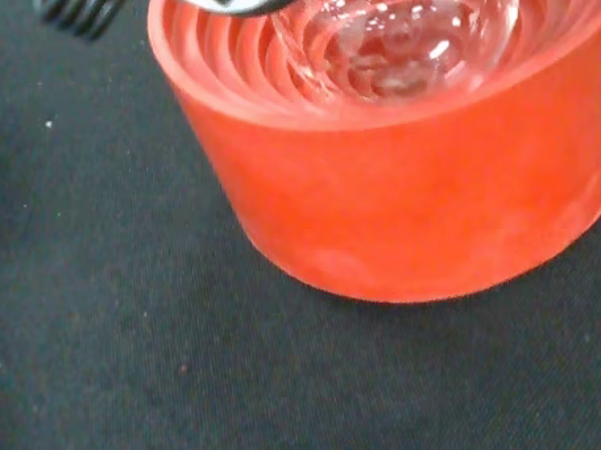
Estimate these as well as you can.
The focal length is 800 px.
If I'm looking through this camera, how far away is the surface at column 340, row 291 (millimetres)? 164
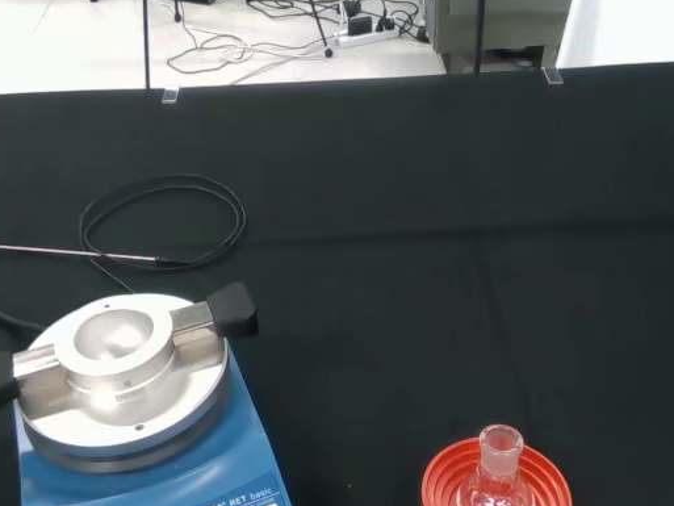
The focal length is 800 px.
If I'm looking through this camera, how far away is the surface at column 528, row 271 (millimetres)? 753
